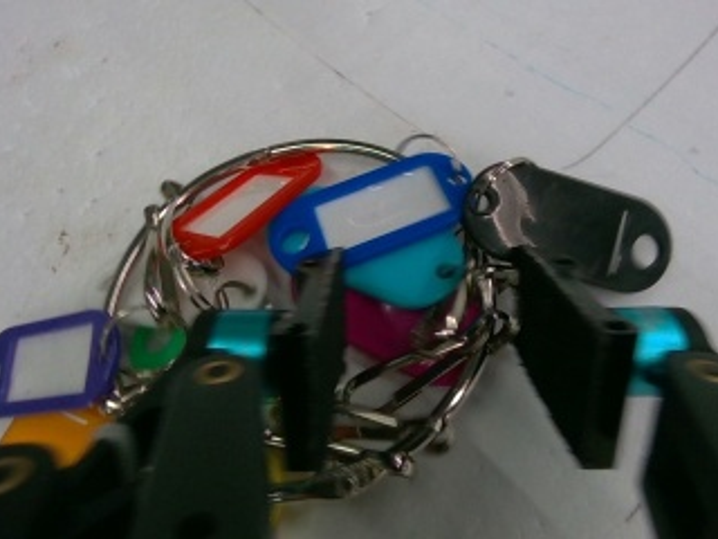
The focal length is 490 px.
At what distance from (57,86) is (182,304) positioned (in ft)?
0.305

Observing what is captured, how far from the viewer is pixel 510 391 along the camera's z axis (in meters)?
0.106

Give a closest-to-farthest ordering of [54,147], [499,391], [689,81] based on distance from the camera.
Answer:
[499,391]
[689,81]
[54,147]

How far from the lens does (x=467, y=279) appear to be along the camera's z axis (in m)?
0.111

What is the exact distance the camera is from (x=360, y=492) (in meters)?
0.101

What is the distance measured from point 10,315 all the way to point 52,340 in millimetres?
21

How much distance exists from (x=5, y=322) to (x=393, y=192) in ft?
0.346

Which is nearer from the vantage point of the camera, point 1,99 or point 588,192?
point 588,192

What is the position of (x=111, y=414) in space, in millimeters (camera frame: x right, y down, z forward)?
(-52, 31, 105)

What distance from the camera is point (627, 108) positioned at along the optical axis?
128 mm

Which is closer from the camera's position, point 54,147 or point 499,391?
point 499,391

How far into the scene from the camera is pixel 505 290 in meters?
0.109

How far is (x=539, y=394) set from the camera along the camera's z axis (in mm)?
83

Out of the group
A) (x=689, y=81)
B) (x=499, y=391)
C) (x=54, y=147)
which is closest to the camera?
(x=499, y=391)

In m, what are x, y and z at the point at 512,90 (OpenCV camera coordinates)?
(0.043, -0.050, 0.135)

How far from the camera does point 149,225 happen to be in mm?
131

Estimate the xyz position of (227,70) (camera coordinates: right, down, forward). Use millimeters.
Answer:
(-40, -61, 151)

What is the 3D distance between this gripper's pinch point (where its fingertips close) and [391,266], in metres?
0.011

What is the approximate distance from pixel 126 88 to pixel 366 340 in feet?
0.366

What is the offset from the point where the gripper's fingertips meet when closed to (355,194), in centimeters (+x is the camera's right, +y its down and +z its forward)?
(-1.5, -2.7, 0.8)

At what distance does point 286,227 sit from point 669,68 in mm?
114

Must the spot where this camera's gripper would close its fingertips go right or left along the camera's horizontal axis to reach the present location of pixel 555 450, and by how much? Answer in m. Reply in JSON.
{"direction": "right", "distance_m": 0.027}

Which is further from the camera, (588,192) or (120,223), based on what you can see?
(120,223)

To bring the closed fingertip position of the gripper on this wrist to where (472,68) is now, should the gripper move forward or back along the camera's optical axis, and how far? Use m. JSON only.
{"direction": "forward", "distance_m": 0.028}

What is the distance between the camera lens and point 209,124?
0.144 meters

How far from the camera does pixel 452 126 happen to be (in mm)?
133

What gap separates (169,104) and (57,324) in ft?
0.233
